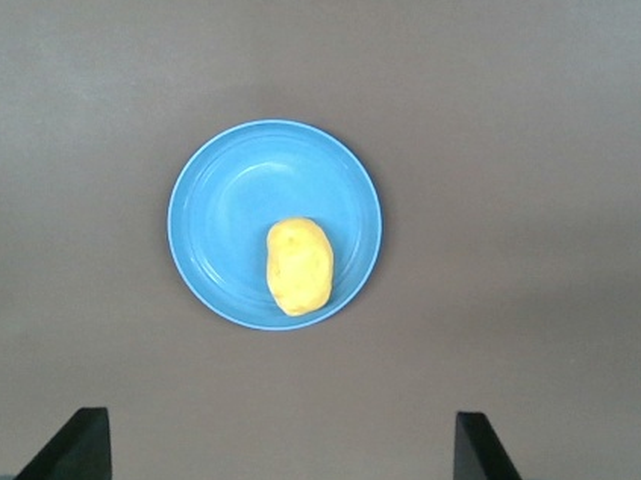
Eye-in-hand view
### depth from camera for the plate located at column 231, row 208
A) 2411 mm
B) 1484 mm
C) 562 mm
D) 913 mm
C) 562 mm

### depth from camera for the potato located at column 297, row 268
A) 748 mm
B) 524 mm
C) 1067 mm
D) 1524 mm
B) 524 mm

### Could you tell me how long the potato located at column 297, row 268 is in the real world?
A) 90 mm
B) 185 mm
A) 90 mm

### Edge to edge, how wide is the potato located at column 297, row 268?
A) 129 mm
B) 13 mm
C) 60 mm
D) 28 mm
C) 60 mm

